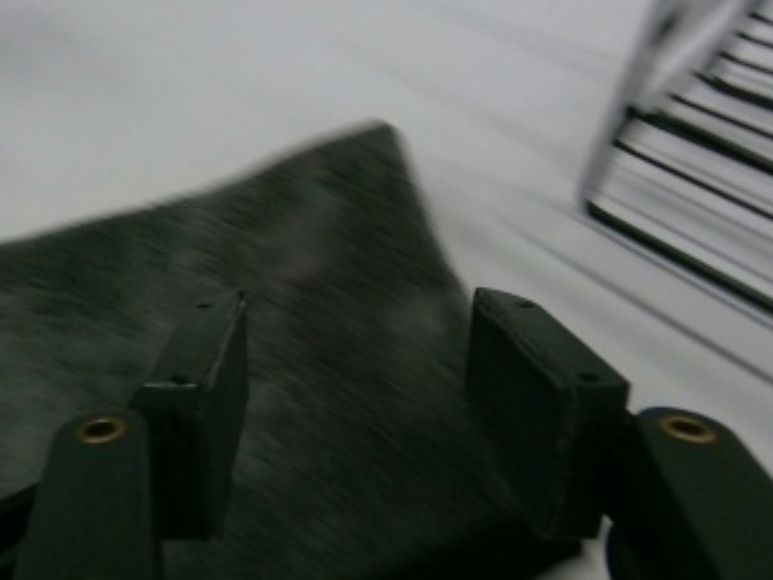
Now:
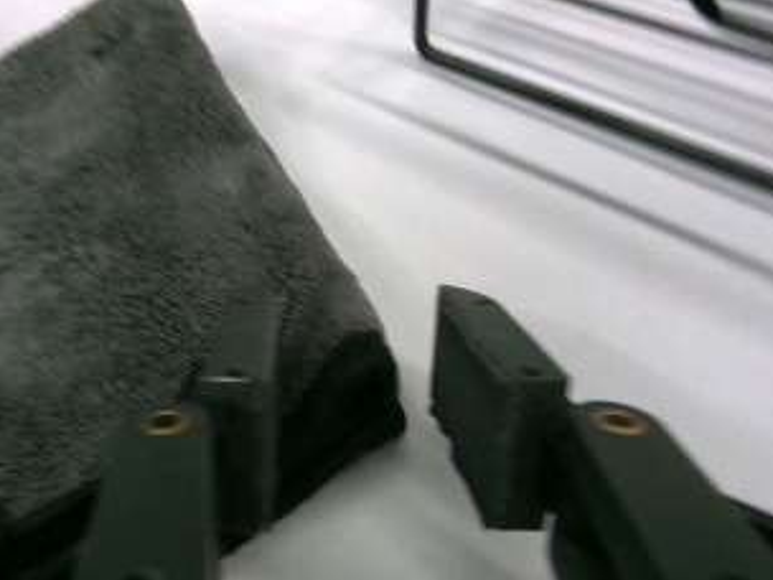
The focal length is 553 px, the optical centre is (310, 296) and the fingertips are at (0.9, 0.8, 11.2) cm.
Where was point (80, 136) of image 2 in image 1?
[312, 261]
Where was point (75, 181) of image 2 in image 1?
[308, 304]
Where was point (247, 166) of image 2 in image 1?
[448, 310]
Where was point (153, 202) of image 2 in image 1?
[374, 333]
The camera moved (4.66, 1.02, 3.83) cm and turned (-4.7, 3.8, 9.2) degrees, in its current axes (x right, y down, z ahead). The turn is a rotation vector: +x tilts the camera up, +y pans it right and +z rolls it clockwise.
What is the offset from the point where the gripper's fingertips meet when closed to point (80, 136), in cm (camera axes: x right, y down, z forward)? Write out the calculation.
In image 1: (312, 261)
Lens distortion: small
With the camera's turn undone = (312, 261) rotated by (4.7, -3.8, -9.2) degrees = (266, 218)
Shift in x = 266 − 80 = 186 px
Pixels from centre = 266 − 310 = -44 px
Depth = (focal length × move right − pixels from centre × move ahead) ÷ shift = (553 × 4.66 − (-44) × 3.83) ÷ 186 = (2576.98 − (-168.52)) ÷ 186 = 2745.5 ÷ 186 = 14.8 cm
Right of the camera = (x − centre x) × depth ÷ focal length = (80 − 310) × 14.8 ÷ 553 = -6.2 cm
Down from the camera = (y − centre y) × depth ÷ focal length = (136 − 296) × 14.8 ÷ 553 = -4.3 cm
From the fingertips = (right, down, depth) − fingertips = (-6.2, -4.3, 14.8) − (0.9, 0.8, 11.2) = (-7.1, -5.1, 3.6) cm
Between the fingers? no
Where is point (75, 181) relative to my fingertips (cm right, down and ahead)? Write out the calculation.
In image 1: (308, 304)
Lens distortion: small
With the camera's turn undone = (308, 304) rotated by (4.7, -3.8, -9.2) degrees = (269, 262)
Shift in x = 269 − 75 = 194 px
Pixels from centre = 269 − 310 = -41 px
Depth = (focal length × move right − pixels from centre × move ahead) ÷ shift = (553 × 4.66 − (-41) × 3.83) ÷ 194 = (2576.98 − (-157.03)) ÷ 194 = 2734.01 ÷ 194 = 14.1 cm
Right of the camera = (x − centre x) × depth ÷ focal length = (75 − 310) × 14.1 ÷ 553 = -6.0 cm
Down from the camera = (y − centre y) × depth ÷ focal length = (181 − 296) × 14.1 ÷ 553 = -2.9 cm
From the fingertips = (right, down, depth) − fingertips = (-6.0, -2.9, 14.1) − (0.9, 0.8, 11.2) = (-6.9, -3.7, 2.9) cm
Between the fingers? no
